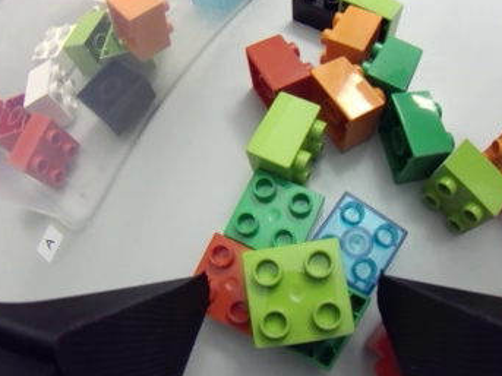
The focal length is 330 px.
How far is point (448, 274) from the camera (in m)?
0.14
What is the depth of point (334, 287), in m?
0.10
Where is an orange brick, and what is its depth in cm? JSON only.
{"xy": [138, 8], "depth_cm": 11.2}
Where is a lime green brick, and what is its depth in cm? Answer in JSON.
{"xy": [294, 272], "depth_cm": 10.1}
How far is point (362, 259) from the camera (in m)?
0.12
